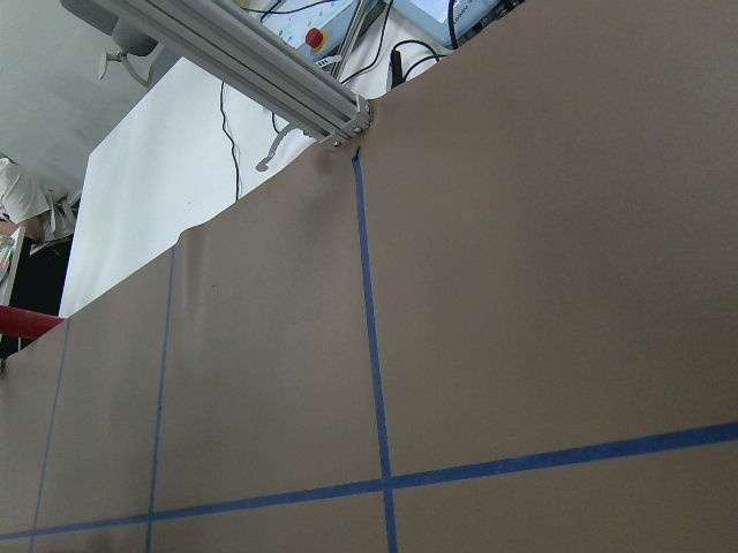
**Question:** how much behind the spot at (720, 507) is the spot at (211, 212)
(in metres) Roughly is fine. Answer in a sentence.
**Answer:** From the camera, the spot at (211, 212) is more distant than the spot at (720, 507) by 0.72 m.

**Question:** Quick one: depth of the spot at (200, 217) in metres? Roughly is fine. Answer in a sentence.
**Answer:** The spot at (200, 217) has a depth from the camera of 1.05 m.

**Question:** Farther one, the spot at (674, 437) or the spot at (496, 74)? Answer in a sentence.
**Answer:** Of the spot at (674, 437) and the spot at (496, 74), the camera is farther from the spot at (496, 74).

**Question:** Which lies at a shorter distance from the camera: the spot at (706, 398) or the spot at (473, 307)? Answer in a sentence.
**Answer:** Of the spot at (706, 398) and the spot at (473, 307), the lower depth value goes to the spot at (706, 398).

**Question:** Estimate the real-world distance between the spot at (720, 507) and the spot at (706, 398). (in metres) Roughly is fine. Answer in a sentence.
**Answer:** The spot at (706, 398) lies at a distance from the spot at (720, 507) of about 0.06 m.

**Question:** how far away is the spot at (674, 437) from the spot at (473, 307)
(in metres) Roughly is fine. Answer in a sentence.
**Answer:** Between the spot at (473, 307) and the spot at (674, 437), the distance is 0.17 m.

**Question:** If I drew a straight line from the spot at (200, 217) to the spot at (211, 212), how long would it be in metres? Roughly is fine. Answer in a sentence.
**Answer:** As the crow flies, the spot at (200, 217) to the spot at (211, 212) is 0.04 m.

